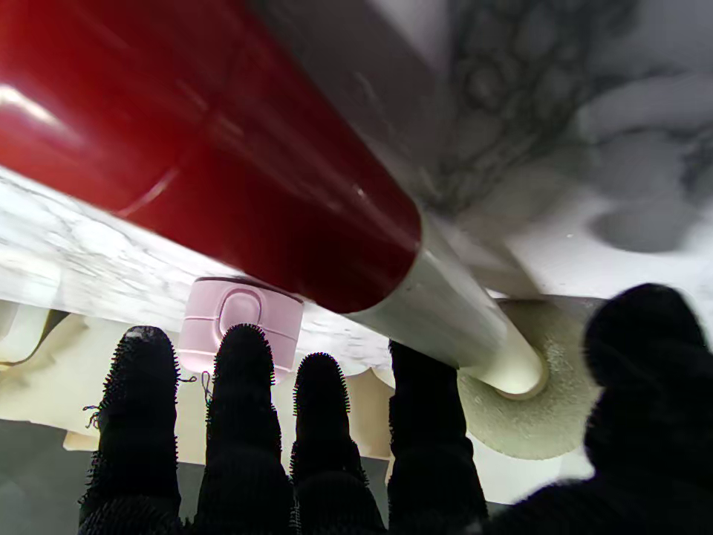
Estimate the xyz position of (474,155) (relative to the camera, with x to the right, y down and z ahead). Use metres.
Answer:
(0.023, -0.022, 0.083)

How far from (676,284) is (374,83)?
0.120 m

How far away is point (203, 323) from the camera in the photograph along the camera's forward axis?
0.194 m

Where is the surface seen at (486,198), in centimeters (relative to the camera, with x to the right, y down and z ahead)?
(3.0, -1.6, 9.7)

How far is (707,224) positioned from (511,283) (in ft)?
0.203

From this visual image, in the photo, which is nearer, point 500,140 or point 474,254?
point 500,140

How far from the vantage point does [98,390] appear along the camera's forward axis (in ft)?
1.615

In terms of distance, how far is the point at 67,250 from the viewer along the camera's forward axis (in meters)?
0.197

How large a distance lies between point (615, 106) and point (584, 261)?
68 mm

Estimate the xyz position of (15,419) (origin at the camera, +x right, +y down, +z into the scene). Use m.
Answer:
(-0.408, 0.182, 0.452)

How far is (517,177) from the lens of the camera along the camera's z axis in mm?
88

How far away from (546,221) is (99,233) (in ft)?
0.543

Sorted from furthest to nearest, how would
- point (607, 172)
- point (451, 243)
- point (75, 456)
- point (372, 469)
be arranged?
point (372, 469) → point (75, 456) → point (451, 243) → point (607, 172)

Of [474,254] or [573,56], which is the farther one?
[474,254]

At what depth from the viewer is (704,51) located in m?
0.056

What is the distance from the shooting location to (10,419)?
450 millimetres

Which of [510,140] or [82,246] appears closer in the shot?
[510,140]

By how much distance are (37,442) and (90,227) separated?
18.70 inches

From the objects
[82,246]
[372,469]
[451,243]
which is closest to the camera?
[451,243]

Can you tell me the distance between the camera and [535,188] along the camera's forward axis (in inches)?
3.57

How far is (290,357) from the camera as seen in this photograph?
21.4 centimetres

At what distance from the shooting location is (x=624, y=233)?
105mm

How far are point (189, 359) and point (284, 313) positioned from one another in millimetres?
53
